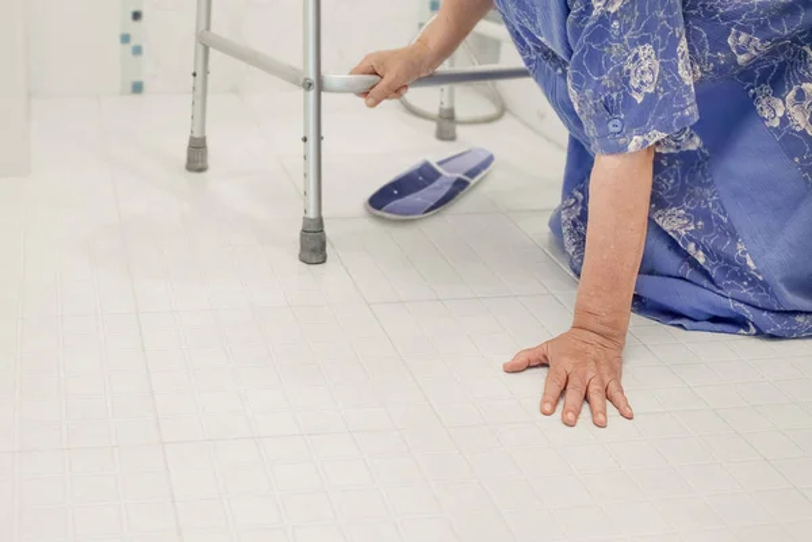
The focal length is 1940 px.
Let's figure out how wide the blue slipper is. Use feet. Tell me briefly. Approximately 0.3 feet.
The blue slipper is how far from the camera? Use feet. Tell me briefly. Roughly 10.9 feet from the viewpoint.
